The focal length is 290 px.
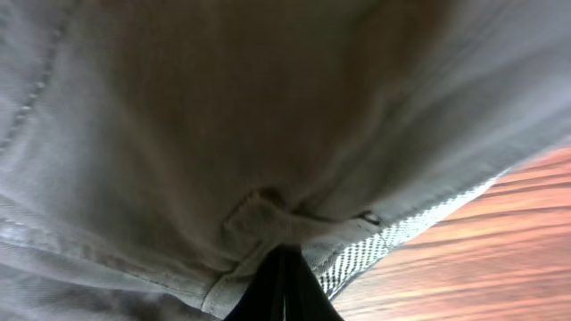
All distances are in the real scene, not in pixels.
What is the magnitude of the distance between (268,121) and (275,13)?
0.032 meters

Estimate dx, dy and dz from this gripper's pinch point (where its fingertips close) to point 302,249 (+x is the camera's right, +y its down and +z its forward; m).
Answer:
(0.007, -0.001, 0.012)

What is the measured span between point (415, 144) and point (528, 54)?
0.133ft

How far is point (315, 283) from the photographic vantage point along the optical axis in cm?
7.0

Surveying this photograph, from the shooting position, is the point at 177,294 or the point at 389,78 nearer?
the point at 389,78

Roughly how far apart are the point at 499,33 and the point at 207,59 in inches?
3.36

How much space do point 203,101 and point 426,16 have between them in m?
0.070

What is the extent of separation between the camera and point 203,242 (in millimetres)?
107

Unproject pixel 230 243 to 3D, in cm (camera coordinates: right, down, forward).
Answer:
(-2.1, 3.0, 10.6)

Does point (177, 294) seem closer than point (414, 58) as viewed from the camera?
No

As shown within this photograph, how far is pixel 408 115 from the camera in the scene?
95 mm

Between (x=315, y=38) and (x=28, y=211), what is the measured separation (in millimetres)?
114

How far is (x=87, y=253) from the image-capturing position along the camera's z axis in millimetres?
106

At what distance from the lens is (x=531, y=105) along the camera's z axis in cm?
9.1

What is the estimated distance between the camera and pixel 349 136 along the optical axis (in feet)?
0.316

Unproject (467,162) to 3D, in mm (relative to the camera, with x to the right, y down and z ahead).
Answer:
(61, 0, 98)

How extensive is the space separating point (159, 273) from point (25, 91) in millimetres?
75

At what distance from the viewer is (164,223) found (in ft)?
0.346

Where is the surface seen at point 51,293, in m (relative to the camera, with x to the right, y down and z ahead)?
(-0.096, 0.054, 0.117)

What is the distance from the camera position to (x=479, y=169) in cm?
9.8

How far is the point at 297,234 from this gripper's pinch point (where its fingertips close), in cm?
1.3

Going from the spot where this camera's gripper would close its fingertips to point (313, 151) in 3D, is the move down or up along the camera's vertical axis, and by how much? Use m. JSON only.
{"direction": "up", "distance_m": 0.037}

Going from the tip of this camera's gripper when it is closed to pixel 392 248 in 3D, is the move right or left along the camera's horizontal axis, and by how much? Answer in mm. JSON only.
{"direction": "right", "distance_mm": 41}

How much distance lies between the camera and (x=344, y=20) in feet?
0.269
